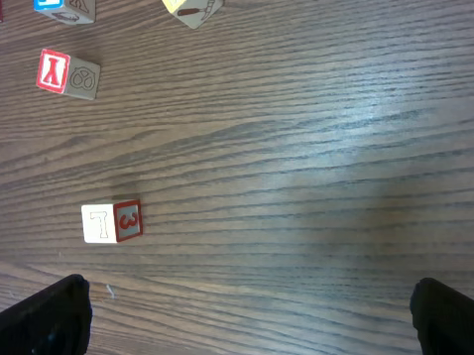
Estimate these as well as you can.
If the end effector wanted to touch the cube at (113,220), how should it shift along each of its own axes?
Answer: 0.107 m to the left, 0.056 m down, 0.127 m forward.
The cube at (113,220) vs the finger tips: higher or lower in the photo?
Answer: Higher.
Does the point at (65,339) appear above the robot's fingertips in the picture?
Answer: No.
